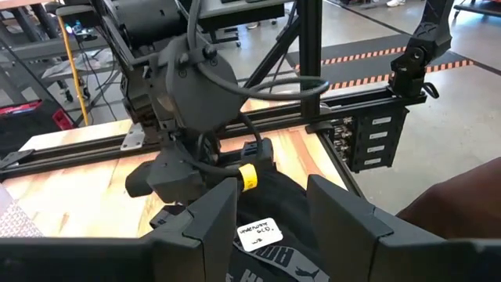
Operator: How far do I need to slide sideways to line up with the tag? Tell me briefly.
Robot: Estimate: 0.3 cm to the left.
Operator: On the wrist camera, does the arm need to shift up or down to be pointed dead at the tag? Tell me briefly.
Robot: Down.
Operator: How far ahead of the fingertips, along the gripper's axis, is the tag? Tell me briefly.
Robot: About 17.4 cm.
